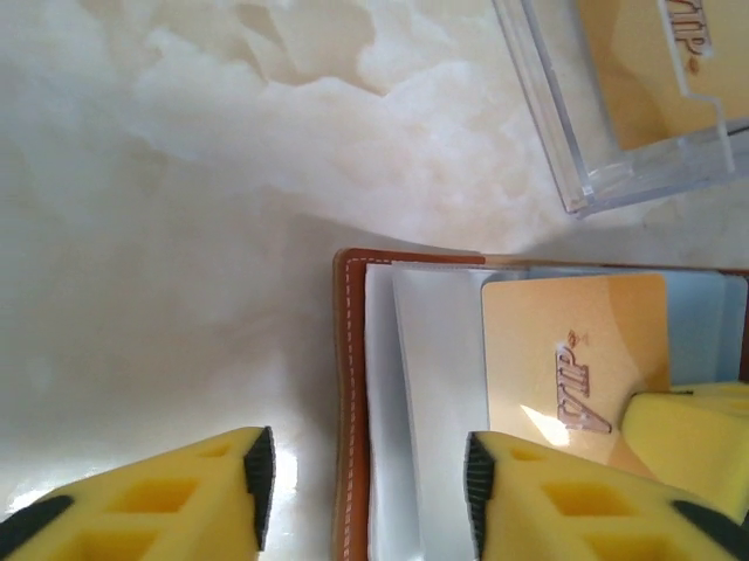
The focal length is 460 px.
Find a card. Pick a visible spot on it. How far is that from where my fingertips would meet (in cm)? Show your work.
Where the fingertips would meet: pixel (370, 452), depth ≈ 9.4 cm
Card: pixel (574, 345), depth ≈ 14.2 cm
Forward = object depth - fingertip depth = 14.2 - 9.4 = 4.8 cm
Right of the fingertips ≈ 6.3 cm
Down from the fingertips ≈ -1.5 cm
Total distance = √(forward² + right² + down²) = √(4.8² + 6.3² + (-1.5)²) = 8.1 cm
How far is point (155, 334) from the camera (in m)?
0.118
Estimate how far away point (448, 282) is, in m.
0.139
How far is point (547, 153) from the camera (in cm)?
16.1
